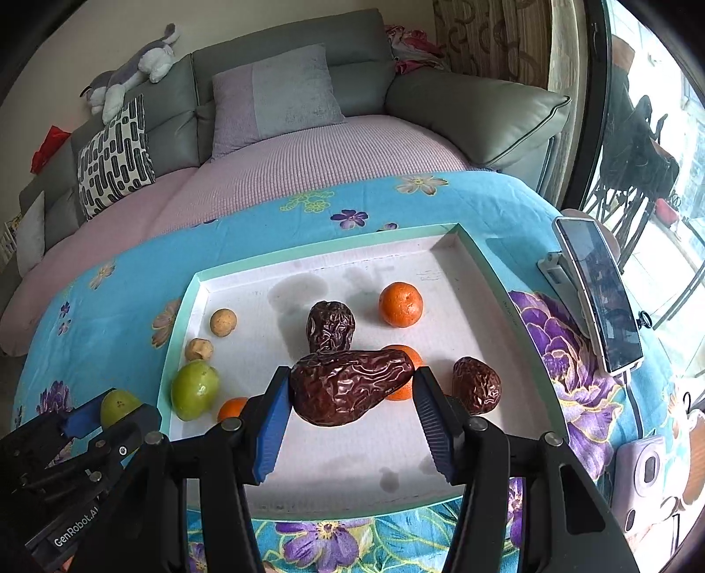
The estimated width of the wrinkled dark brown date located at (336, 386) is 30 millimetres.
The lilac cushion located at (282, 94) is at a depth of 582 millimetres.
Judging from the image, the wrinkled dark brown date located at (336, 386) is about 48 millimetres long.
